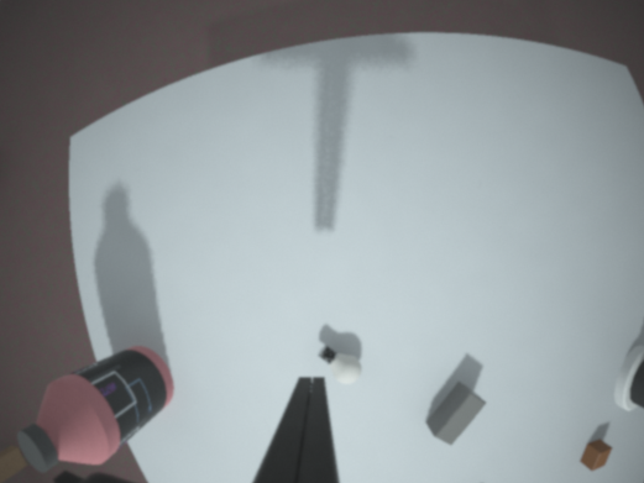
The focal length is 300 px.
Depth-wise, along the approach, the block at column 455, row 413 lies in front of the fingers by 0.057m.
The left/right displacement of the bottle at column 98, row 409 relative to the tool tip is 0.144m left.
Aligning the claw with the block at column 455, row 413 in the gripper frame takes 0.117m right and 0.058m down.
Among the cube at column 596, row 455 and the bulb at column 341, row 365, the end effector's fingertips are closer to the bulb.
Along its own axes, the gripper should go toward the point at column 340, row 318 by 0.020m right and 0.023m up.
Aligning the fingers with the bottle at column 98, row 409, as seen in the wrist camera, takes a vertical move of 0.031m down.
